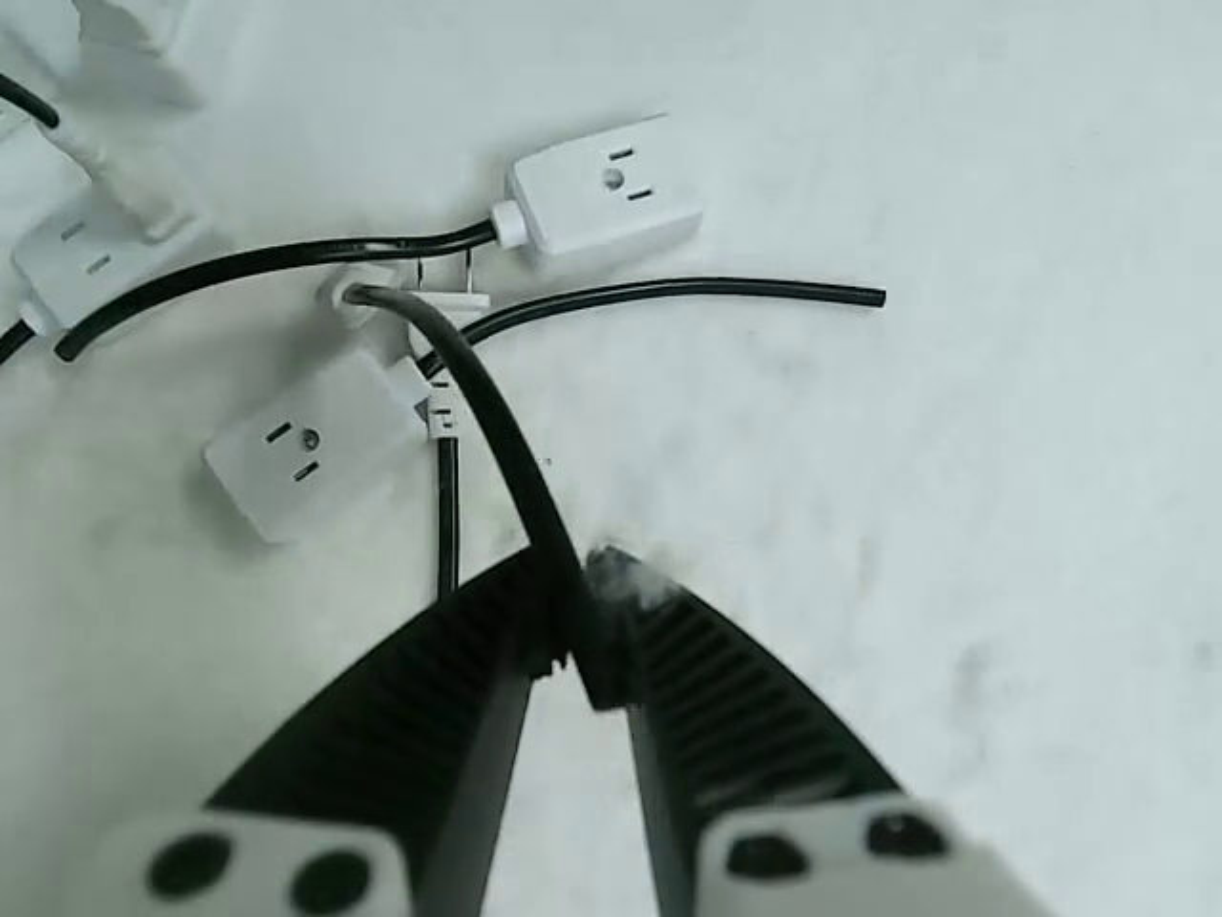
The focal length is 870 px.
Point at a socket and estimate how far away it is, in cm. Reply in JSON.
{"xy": [316, 447], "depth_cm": 21.3}
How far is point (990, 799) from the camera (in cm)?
21.7
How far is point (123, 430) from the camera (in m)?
0.235
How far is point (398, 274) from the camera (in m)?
0.241
